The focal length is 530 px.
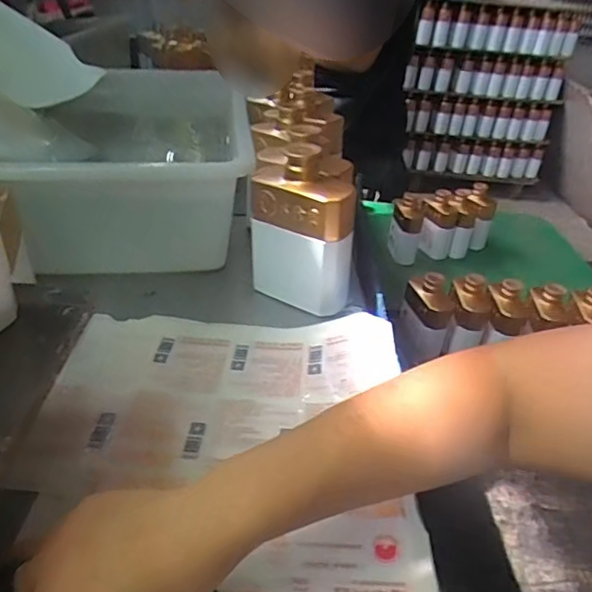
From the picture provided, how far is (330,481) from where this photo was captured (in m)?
0.285

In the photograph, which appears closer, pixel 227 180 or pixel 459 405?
pixel 459 405

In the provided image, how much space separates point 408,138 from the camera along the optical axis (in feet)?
9.123

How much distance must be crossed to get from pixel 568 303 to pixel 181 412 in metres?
0.811

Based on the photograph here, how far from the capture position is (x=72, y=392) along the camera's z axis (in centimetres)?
45.2

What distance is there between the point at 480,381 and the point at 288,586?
176 millimetres

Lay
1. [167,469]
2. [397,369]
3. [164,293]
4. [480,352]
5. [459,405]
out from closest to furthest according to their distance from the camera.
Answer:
[459,405], [480,352], [167,469], [397,369], [164,293]

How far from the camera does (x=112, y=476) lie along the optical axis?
0.386 meters

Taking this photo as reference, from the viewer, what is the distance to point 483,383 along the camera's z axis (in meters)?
0.301

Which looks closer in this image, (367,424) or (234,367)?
(367,424)

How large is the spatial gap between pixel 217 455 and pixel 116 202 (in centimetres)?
33.9

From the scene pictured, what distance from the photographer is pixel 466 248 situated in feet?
4.888

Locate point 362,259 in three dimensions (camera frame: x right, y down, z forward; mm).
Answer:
(155, -85, 1237)

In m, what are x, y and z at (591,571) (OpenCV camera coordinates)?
(0.388, 0.362, 0.697)

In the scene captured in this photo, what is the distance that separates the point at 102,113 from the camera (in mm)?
942

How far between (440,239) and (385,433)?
47.90 inches

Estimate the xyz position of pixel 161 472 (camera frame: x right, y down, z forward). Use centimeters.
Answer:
(-10.1, 13.3, 39.7)

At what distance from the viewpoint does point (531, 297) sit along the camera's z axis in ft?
3.323

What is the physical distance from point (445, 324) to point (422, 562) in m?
0.687

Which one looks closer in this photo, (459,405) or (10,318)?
(459,405)

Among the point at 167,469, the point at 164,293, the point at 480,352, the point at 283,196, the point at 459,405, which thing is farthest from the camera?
the point at 164,293

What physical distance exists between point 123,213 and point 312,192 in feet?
0.815

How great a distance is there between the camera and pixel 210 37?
1.502 metres
